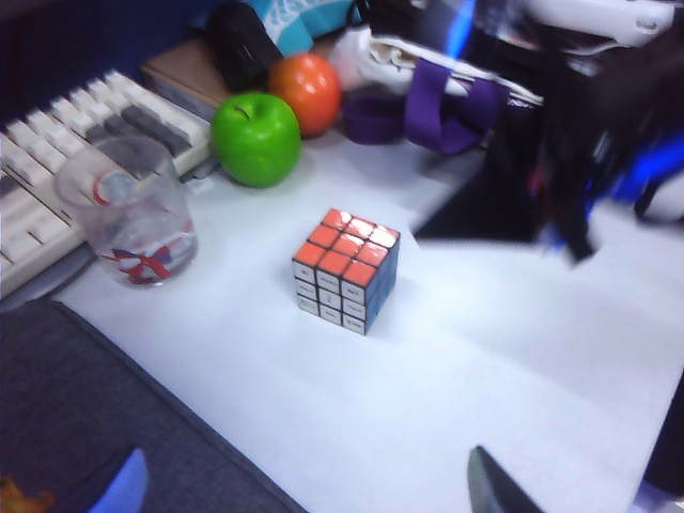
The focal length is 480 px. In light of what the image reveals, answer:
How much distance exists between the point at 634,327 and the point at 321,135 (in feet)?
1.128

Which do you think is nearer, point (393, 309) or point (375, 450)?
point (375, 450)

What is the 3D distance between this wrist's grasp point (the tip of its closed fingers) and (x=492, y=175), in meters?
0.189

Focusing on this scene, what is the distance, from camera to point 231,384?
13.14 inches

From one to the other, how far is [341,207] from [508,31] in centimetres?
28.1

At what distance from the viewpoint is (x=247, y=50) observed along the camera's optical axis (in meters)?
0.500

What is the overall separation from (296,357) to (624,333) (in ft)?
0.784

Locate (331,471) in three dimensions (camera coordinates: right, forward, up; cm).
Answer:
(-1.2, 29.5, -13.0)

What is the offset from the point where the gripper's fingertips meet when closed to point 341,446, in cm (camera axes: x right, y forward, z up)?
(0.3, 21.0, -8.0)

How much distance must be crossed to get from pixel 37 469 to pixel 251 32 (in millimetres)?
430

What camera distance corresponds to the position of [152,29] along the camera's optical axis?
554mm

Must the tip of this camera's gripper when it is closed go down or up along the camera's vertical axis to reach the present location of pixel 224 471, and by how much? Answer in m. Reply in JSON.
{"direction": "down", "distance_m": 0.083}

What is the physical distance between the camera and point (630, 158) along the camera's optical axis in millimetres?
203

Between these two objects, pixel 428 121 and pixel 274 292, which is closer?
pixel 274 292

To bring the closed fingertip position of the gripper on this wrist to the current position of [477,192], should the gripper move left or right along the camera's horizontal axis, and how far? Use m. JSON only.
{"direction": "right", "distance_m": 0.075}

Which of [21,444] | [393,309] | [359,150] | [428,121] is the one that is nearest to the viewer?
[21,444]

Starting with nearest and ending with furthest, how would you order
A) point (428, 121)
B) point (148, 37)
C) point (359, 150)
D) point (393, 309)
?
point (393, 309)
point (428, 121)
point (359, 150)
point (148, 37)

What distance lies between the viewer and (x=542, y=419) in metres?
0.315

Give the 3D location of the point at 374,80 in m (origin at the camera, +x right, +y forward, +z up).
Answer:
(0.023, 0.473, 0.172)

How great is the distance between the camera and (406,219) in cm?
43.6

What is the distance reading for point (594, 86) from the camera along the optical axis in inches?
7.89

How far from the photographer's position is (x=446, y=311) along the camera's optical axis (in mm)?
370

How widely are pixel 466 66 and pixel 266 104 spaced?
0.192 meters

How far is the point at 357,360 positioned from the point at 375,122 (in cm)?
25.5

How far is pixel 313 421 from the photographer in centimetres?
31.5

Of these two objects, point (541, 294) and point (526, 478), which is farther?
point (541, 294)

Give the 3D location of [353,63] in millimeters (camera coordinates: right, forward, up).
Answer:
(2, 481, 192)
